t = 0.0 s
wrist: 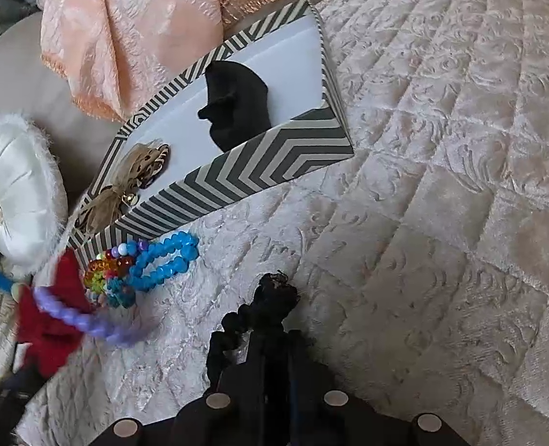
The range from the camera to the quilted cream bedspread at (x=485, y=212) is 3.8 in.
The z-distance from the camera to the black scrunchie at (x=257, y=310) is 4.8 in.
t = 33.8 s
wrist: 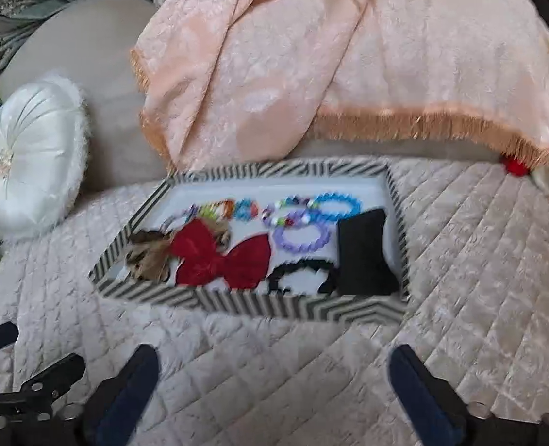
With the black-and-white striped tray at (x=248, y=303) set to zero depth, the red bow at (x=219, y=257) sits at 2.0 in.
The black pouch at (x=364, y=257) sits 10.1 in from the camera.
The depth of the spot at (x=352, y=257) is 10.3 in.
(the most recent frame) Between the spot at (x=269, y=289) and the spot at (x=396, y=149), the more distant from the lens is the spot at (x=396, y=149).
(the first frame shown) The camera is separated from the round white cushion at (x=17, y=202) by 18.2 in.
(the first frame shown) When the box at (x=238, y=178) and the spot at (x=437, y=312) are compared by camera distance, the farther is the box at (x=238, y=178).
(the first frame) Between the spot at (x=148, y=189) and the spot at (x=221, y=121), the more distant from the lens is the spot at (x=148, y=189).
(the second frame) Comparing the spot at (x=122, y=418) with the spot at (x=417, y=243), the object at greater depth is the spot at (x=417, y=243).
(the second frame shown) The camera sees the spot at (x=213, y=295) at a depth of 9.7 in.
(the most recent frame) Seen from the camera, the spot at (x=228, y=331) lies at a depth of 9.8 in.
